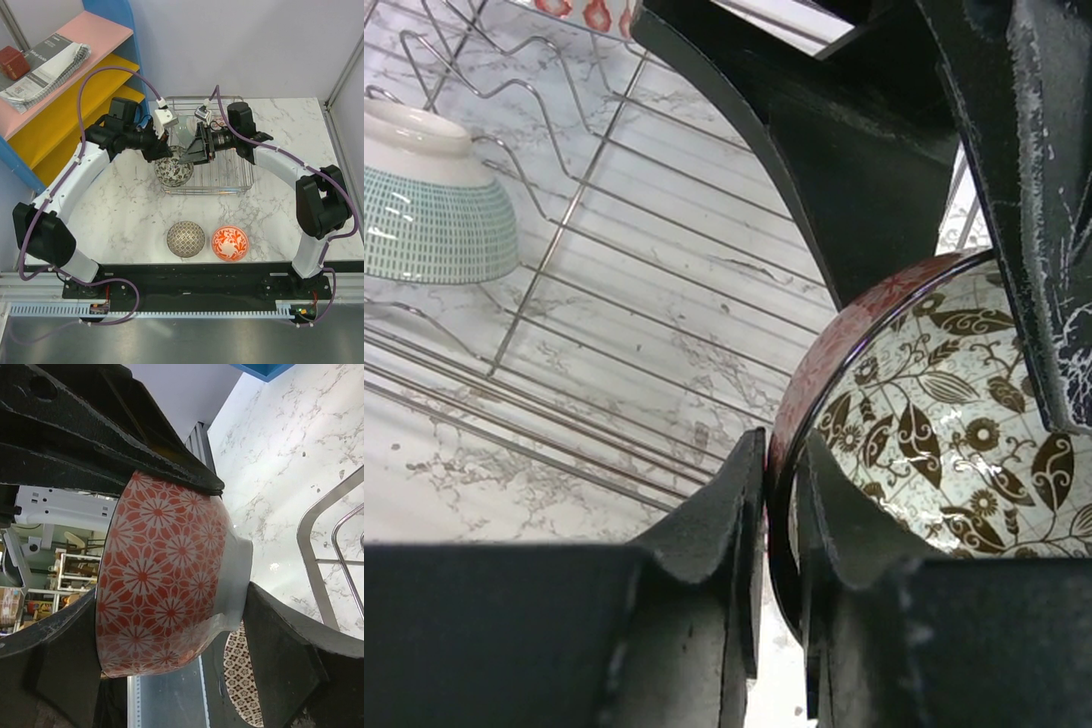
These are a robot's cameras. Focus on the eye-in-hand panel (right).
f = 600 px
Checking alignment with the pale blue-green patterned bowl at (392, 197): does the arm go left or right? left
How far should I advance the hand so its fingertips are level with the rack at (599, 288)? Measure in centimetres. 19.8
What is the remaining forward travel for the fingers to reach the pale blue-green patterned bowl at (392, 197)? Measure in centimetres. 14.0
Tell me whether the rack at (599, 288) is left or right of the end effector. left
